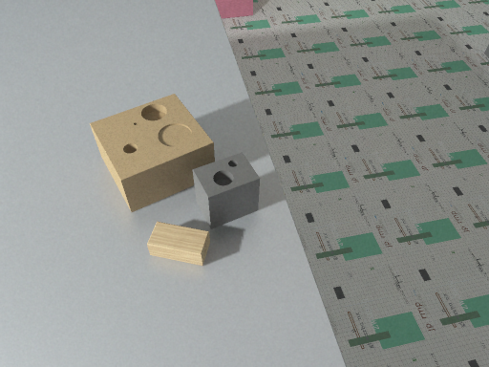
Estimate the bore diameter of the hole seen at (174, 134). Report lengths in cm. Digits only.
4.7

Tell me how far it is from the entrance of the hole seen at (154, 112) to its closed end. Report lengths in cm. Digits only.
1.4

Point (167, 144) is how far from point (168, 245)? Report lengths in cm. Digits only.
14.0

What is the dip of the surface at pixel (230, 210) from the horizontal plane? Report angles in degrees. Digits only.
90

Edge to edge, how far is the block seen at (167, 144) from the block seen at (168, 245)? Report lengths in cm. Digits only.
5.0

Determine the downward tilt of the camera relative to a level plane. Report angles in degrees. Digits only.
50

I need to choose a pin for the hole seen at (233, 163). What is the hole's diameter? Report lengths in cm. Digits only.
1.2

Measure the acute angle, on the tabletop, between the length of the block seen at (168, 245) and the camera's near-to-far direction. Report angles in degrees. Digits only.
78

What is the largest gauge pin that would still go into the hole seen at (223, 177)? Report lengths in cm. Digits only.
2.5

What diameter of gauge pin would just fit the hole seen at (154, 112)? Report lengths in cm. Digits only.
3.7

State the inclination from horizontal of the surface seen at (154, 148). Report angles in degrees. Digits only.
0

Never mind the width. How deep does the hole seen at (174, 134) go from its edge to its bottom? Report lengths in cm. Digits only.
0.3

